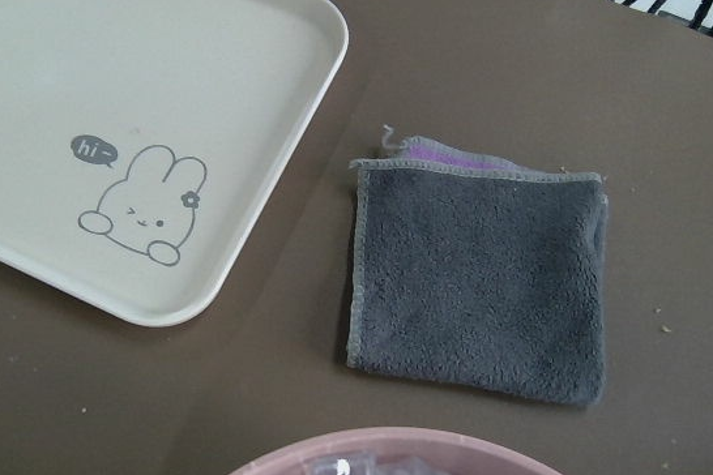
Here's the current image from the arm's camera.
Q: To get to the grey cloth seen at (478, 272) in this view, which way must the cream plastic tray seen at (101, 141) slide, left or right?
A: right
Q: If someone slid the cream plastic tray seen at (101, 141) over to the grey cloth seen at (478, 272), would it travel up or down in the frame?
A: down
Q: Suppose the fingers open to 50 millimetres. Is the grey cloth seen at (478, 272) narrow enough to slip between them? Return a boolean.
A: false
